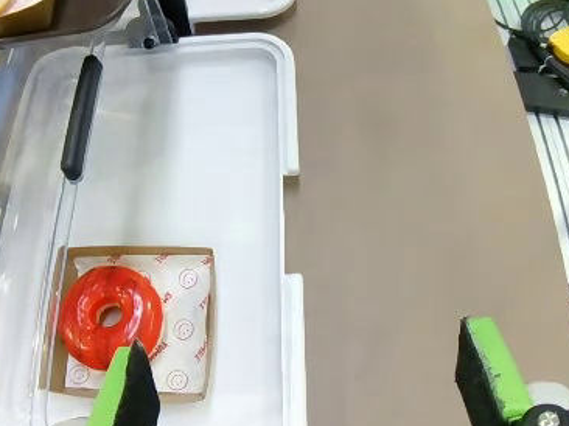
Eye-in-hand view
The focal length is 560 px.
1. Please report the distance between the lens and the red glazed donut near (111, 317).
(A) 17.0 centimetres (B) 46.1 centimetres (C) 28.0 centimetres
B
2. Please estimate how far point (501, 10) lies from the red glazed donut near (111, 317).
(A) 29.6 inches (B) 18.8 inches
A
